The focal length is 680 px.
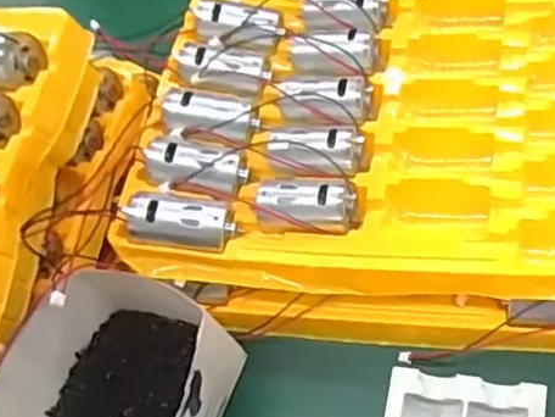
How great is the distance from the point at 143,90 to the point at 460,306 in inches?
10.95

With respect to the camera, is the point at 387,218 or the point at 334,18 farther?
the point at 334,18

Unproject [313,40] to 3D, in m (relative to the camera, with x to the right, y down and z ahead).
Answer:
(0.028, -0.115, 0.492)

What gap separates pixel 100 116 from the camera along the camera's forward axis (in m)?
0.516

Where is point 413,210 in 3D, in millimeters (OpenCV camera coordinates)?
(87, 1, 431)

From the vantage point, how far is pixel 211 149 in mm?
478

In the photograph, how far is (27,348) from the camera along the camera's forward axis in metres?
0.425

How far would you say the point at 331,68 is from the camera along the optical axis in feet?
1.646

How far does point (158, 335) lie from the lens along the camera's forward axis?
0.463 metres

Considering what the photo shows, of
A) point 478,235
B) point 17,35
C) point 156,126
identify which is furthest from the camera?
point 156,126

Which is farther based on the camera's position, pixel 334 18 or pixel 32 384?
pixel 334 18

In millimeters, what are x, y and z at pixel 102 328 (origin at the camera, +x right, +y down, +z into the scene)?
(-109, 79, 475)

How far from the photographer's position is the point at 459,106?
469 millimetres

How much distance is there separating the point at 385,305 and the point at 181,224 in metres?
0.136

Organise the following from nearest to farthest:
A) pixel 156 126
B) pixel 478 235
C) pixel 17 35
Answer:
pixel 478 235 < pixel 17 35 < pixel 156 126

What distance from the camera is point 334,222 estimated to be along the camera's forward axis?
1.396ft

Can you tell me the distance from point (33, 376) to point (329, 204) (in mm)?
199

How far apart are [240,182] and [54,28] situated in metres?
0.138

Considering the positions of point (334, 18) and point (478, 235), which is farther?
point (334, 18)

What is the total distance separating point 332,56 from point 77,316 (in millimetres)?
239

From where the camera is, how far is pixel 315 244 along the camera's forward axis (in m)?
0.437

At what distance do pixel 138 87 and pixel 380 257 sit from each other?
22.3cm

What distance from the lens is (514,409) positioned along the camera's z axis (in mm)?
374
